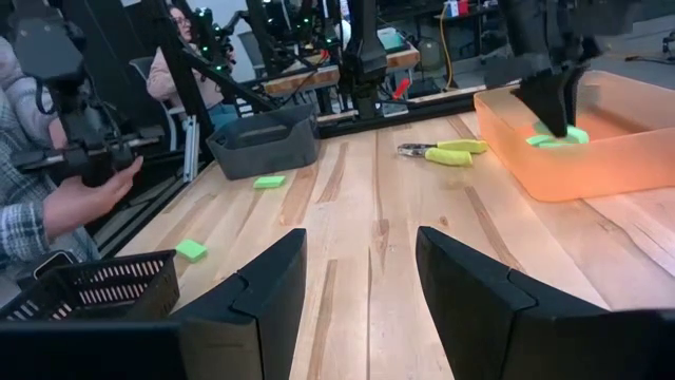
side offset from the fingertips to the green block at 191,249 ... left: 7.6 inches
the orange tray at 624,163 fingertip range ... 14.2 inches
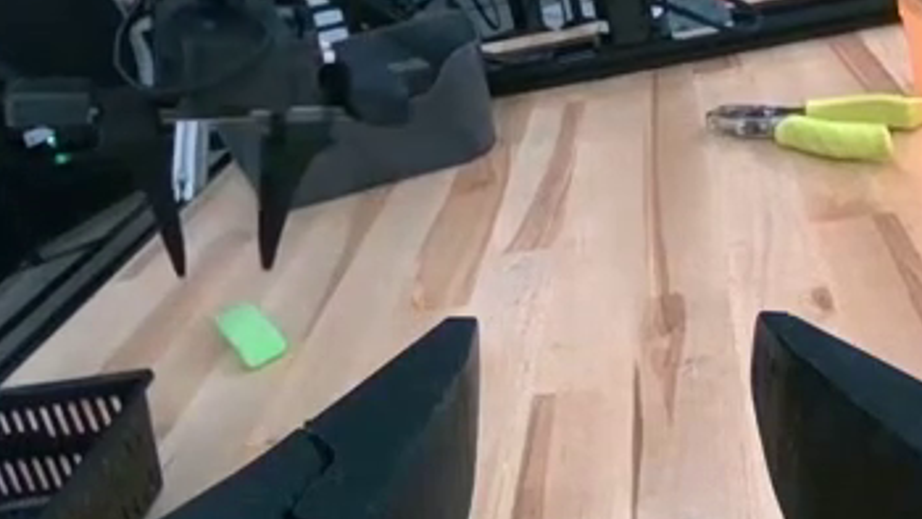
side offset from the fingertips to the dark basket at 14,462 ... left: 9.6 inches
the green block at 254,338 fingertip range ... 15.7 inches
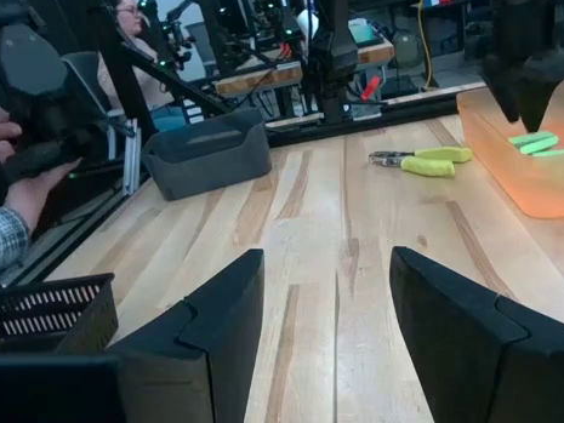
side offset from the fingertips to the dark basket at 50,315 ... left: 9.6 inches
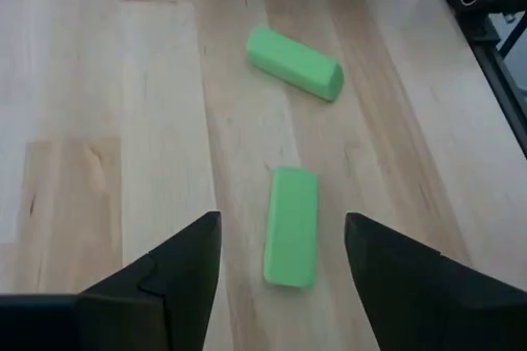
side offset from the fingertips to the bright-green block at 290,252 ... right: 0.3 inches
